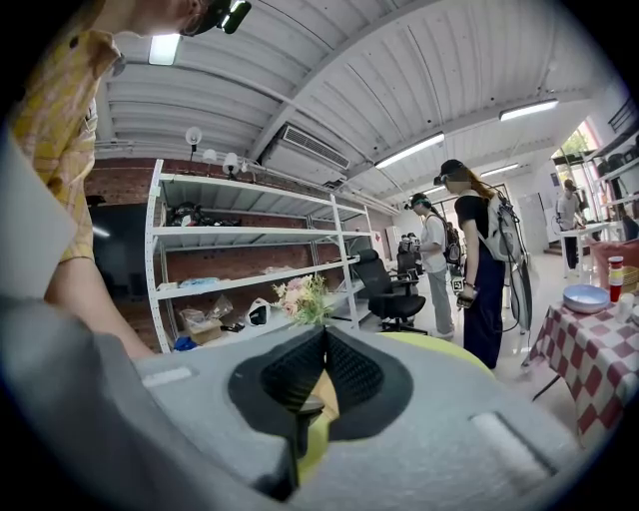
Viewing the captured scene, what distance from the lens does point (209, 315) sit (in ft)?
3.319

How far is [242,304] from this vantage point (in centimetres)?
166.8

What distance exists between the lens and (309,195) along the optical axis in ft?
9.761

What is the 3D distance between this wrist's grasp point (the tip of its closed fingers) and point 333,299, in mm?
1910

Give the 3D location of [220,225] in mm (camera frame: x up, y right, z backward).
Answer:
(235, -857, -1131)

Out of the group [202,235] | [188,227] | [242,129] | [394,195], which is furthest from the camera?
[394,195]

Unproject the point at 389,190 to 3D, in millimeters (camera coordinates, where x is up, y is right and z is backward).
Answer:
(2098, 2294, -4586)

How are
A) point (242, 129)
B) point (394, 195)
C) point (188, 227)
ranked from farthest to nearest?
point (394, 195), point (242, 129), point (188, 227)

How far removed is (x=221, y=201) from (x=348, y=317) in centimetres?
236.5

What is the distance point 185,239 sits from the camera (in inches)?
41.98

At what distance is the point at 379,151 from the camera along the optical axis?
265.4cm

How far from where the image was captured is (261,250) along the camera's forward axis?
6.682ft

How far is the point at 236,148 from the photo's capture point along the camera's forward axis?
1958 mm

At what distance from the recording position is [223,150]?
1895mm

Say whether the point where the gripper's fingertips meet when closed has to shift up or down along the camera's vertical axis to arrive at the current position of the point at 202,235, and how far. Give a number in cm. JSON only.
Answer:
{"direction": "up", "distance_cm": 19.9}

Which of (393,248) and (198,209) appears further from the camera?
(393,248)

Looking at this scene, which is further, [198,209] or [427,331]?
[427,331]

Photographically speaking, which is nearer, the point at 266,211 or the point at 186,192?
the point at 186,192

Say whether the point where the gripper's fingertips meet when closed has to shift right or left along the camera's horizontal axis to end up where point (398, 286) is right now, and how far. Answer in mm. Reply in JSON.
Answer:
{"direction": "right", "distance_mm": 1137}

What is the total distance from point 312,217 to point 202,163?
6.501ft

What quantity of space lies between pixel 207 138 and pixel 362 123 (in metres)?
2.373

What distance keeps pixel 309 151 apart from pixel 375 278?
82.30 inches

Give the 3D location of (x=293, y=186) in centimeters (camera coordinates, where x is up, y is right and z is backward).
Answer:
(126.3, -53.4, -269.4)

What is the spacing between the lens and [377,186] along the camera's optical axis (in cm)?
421.5

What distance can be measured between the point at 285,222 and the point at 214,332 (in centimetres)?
184.1

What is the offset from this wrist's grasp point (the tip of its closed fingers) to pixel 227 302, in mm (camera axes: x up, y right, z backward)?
(-378, -799, -1031)

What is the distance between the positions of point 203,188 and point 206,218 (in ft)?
1.178
